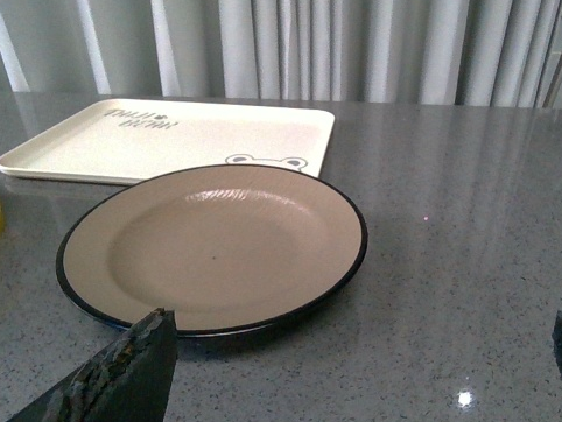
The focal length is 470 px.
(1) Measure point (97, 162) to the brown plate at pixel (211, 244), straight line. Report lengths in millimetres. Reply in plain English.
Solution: From point (97, 162) to the brown plate at pixel (211, 244) it is 271 millimeters.
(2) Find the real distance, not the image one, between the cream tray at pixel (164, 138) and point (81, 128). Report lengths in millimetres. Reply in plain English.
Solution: The cream tray at pixel (164, 138) and point (81, 128) sit about 134 millimeters from each other.
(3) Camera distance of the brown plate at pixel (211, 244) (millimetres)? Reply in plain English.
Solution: The brown plate at pixel (211, 244) lies at roughly 393 millimeters from the camera.
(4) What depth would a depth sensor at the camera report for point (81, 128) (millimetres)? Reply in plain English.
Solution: From the viewpoint of this photo, point (81, 128) is 693 millimeters away.
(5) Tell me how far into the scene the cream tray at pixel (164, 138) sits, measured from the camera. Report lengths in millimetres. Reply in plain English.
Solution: Along the camera's viewing axis, the cream tray at pixel (164, 138) is 658 millimeters out.
